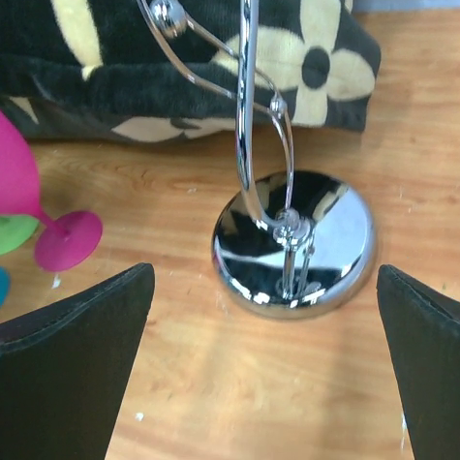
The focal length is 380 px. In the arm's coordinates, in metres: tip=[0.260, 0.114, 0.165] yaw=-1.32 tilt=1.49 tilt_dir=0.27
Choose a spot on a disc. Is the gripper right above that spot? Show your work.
Disc: pixel (249, 259)
Going straight down, the gripper lands at: (309, 375)
Offset right in the picture ≈ -0.045 m
Offset up in the picture ≈ 0.091 m
Picture right, in the arm's axes = (cos(yaw), sin(yaw)) = (cos(-1.32), sin(-1.32)) = (0.248, -0.969)
Picture up, in the arm's axes = (-sin(yaw), cos(yaw)) = (0.969, 0.248)
Move = offset right · picture right + offset up · picture up = -0.045 · (0.248, -0.969) + 0.091 · (0.969, 0.248) = (0.077, 0.066) m
Goal = tip + move = (0.260, 0.114) + (0.077, 0.066) = (0.337, 0.180) m
Length of the move = √(0.077² + 0.066²) = 0.101 m
Lined up (within 0.02 m)? 0.101 ≥ 0.02, so no
